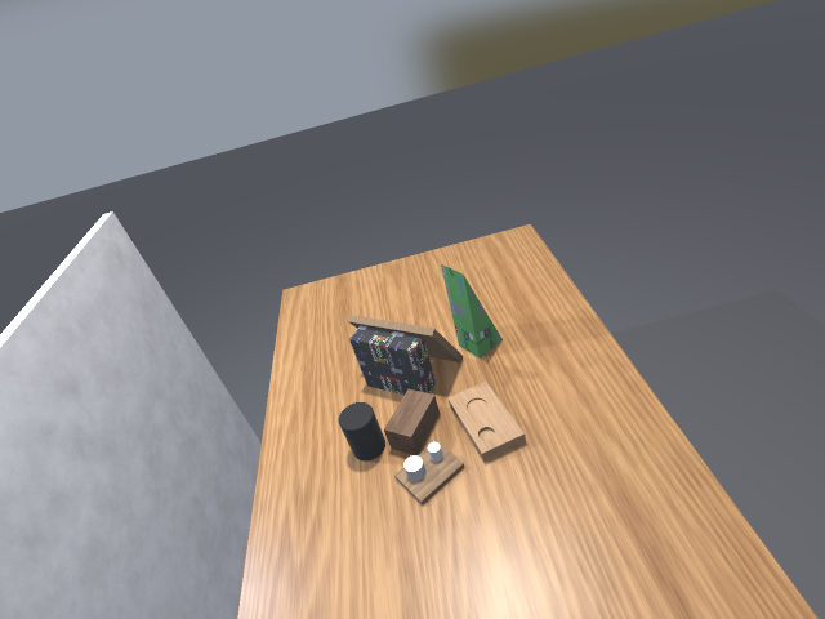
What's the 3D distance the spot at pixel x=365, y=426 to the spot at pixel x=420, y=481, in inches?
approximately 4.1 inches

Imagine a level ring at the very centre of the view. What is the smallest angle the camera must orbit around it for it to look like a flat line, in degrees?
approximately 36°

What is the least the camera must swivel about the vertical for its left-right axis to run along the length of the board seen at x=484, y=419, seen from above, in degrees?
approximately 70°

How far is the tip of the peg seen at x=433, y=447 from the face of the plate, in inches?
approximately 0.8 inches

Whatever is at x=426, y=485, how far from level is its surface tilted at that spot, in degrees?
approximately 3°

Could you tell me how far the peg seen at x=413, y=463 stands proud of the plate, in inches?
approximately 0.8 inches

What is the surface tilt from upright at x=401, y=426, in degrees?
approximately 89°

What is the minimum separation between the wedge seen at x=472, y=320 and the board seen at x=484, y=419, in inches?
approximately 2.8 inches

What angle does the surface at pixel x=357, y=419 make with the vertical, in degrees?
approximately 89°

